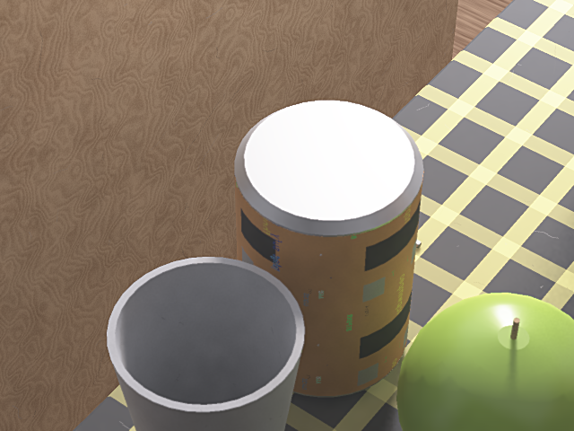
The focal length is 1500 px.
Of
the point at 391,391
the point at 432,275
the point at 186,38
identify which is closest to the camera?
the point at 391,391

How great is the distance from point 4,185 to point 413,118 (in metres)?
0.227

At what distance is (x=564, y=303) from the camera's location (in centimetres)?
67.8

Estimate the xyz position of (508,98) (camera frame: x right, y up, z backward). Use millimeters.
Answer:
(113, 60, -771)

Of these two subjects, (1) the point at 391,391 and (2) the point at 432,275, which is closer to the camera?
(1) the point at 391,391

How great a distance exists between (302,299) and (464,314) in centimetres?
6.4

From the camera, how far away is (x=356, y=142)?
0.591m

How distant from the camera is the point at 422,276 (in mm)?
689

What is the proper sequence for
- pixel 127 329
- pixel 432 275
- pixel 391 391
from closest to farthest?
pixel 127 329
pixel 391 391
pixel 432 275

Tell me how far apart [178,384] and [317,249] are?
9.1 centimetres

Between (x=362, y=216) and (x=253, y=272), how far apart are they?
0.047 metres

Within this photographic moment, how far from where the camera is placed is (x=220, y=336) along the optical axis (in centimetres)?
60.1

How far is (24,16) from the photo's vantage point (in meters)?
0.765

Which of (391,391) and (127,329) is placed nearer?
(127,329)

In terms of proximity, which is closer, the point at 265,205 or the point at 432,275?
the point at 265,205

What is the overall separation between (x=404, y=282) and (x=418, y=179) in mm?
50

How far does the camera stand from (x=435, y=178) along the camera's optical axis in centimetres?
73.2

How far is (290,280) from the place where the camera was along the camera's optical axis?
586mm

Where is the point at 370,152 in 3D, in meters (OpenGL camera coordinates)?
(0.033, 0.025, -0.587)

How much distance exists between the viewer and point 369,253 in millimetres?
575

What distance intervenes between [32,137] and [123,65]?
0.075 meters

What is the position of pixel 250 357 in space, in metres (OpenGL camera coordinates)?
(-0.015, -0.057, -0.603)

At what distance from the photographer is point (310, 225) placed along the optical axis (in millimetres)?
563
